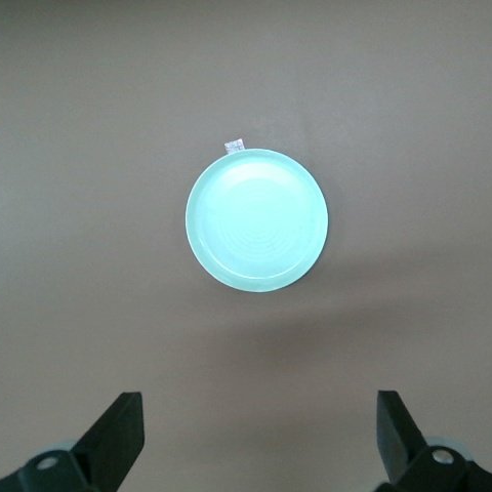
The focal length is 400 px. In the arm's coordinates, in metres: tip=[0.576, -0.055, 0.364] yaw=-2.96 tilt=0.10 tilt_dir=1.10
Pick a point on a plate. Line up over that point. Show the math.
Plate: pixel (255, 207)
Going straight down, the gripper lands at: (293, 251)
Error right in the picture ~ -0.049 m
Error up in the picture ~ 0.060 m
Picture right, in the arm's axes = (cos(yaw), sin(yaw)) = (cos(-2.96), sin(-2.96)) = (-0.984, -0.181)
Picture up, in the arm's axes = (-sin(yaw), cos(yaw)) = (0.181, -0.984)
Move = error right * picture right + error up * picture up = -0.049 * (-0.984, -0.181) + 0.060 * (0.181, -0.984) = (0.059, -0.050) m
New position = tip + move = (0.576, -0.055) + (0.059, -0.050) = (0.635, -0.105) m
Distance to move = sqrt(0.059**2 + (-0.050)**2) = 0.077 m
Lined up already (within 0.02 m)? 0.077 >= 0.02, so no
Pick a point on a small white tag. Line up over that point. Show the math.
Small white tag: pixel (235, 146)
Going straight down, the gripper lands at: (293, 251)
Error right in the picture ~ -0.074 m
Error up in the picture ~ 0.140 m
Picture right, in the arm's axes = (cos(yaw), sin(yaw)) = (cos(-2.96), sin(-2.96)) = (-0.984, -0.181)
Picture up, in the arm's axes = (-sin(yaw), cos(yaw)) = (0.181, -0.984)
Move = error right * picture right + error up * picture up = -0.074 * (-0.984, -0.181) + 0.140 * (0.181, -0.984) = (0.098, -0.124) m
New position = tip + move = (0.576, -0.055) + (0.098, -0.124) = (0.674, -0.179) m
Distance to move = sqrt(0.098**2 + (-0.124)**2) = 0.158 m
Lined up already (within 0.02 m)? 0.158 >= 0.02, so no
